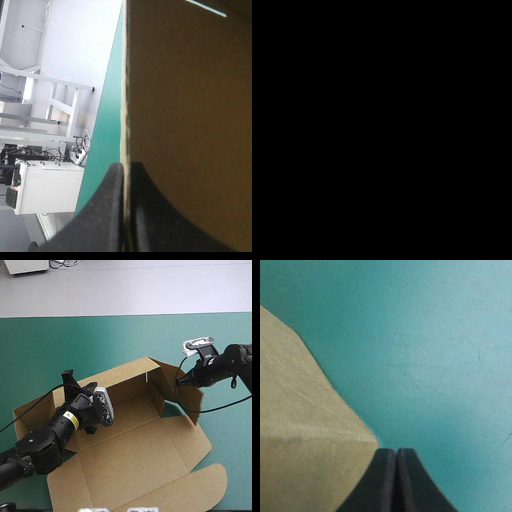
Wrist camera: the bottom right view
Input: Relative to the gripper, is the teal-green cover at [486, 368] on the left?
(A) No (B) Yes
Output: (A) No
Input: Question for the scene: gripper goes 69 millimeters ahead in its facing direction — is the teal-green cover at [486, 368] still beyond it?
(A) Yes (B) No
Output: (A) Yes
